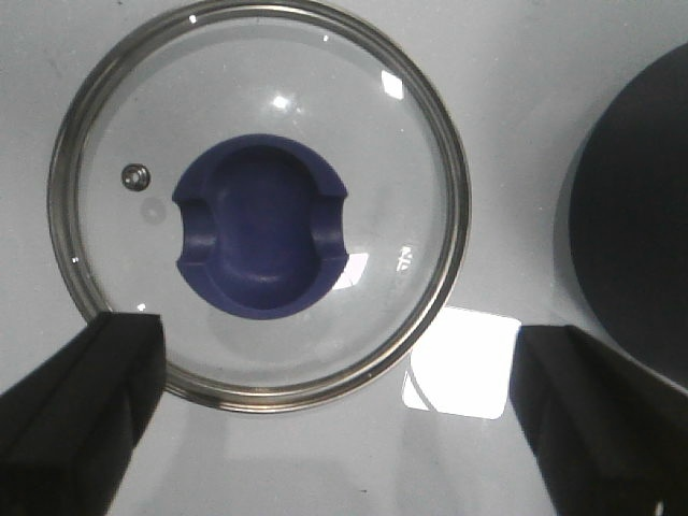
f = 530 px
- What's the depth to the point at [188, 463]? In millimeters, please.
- 238mm.
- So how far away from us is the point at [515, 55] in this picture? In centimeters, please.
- 23.1cm.
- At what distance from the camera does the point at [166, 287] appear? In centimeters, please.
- 22.8cm.
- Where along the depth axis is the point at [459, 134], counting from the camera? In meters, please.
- 0.230m.
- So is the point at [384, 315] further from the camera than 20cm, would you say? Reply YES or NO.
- YES.
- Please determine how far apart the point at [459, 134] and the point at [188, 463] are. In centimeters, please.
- 18.9cm.
